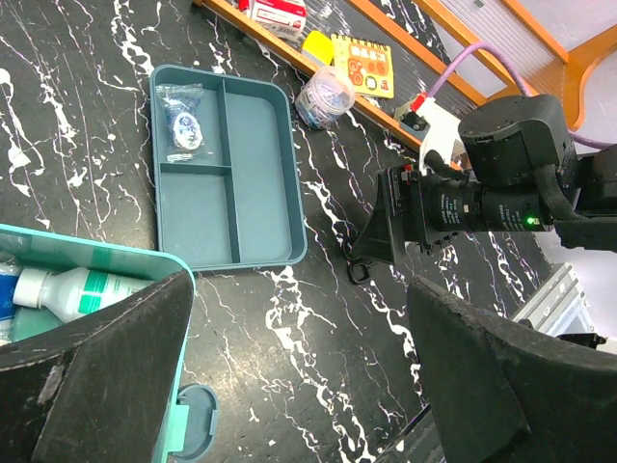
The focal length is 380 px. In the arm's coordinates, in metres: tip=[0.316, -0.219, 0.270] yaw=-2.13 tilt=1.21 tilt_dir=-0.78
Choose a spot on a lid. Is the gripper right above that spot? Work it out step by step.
Lid: pixel (31, 282)
Spot straight below the gripper: (167, 315)
Offset right in the picture ≈ -0.109 m
Offset up in the picture ≈ 0.018 m
Picture right, in the arm's axes = (cos(yaw), sin(yaw)) = (cos(-2.13), sin(-2.13)) = (-0.531, -0.848)
Picture up, in the arm's axes = (-sin(yaw), cos(yaw)) = (0.848, -0.531)
Move = offset right · picture right + offset up · picture up = -0.109 · (-0.531, -0.848) + 0.018 · (0.848, -0.531) = (0.073, 0.083) m
Target = tip + move = (0.316, -0.219) + (0.073, 0.083) = (0.389, -0.136) m
Length of the move = √(0.073² + 0.083²) = 0.111 m
Lined up (within 0.02 m)? 0.111 ≥ 0.02, so no
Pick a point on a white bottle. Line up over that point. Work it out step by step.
White bottle: pixel (75, 293)
Spot straight below the gripper: (167, 315)
Offset right in the picture ≈ -0.078 m
Offset up in the picture ≈ 0.010 m
Picture right, in the arm's axes = (cos(yaw), sin(yaw)) = (cos(-2.13), sin(-2.13)) = (-0.531, -0.848)
Picture up, in the arm's axes = (-sin(yaw), cos(yaw)) = (0.848, -0.531)
Move = offset right · picture right + offset up · picture up = -0.078 · (-0.531, -0.848) + 0.010 · (0.848, -0.531) = (0.050, 0.061) m
Target = tip + move = (0.316, -0.219) + (0.050, 0.061) = (0.366, -0.158) m
Length of the move = √(0.050² + 0.061²) = 0.079 m
Lined up already (within 0.02 m)? 0.079 ≥ 0.02, so no
